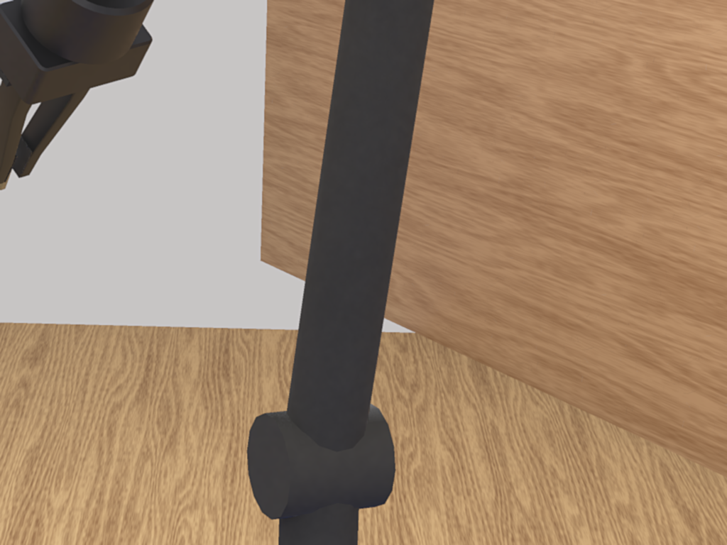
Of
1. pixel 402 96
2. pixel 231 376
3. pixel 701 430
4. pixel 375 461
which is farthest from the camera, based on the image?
pixel 231 376

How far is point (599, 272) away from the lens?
5.276 metres

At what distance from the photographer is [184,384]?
545.4 centimetres

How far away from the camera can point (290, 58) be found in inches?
249.96

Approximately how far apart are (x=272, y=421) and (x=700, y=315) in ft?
12.306

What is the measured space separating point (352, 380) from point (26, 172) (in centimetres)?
52.1

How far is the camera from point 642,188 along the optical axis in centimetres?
512.1

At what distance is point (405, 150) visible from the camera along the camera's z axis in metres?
1.241

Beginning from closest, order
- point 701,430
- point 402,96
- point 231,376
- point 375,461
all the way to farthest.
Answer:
point 402,96
point 375,461
point 701,430
point 231,376

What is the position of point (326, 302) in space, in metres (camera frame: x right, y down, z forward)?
(-0.018, 0.014, 1.267)

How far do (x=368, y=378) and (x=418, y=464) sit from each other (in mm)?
3697

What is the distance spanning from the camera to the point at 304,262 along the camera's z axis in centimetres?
637.3

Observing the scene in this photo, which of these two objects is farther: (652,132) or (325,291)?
(652,132)

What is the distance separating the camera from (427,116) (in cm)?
581.3

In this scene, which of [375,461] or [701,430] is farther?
[701,430]

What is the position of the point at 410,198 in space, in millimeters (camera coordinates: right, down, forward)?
(106, -166, 5905)

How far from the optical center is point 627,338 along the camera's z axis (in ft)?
17.088

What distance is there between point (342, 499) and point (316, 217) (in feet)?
0.484

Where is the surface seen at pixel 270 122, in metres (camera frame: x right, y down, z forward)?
(-0.227, -0.368, 6.468)

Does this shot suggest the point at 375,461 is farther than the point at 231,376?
No

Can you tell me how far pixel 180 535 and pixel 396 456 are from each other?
2.043 ft

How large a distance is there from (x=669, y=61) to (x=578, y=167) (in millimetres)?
382

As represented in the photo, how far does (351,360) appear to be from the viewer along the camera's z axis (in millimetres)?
1279
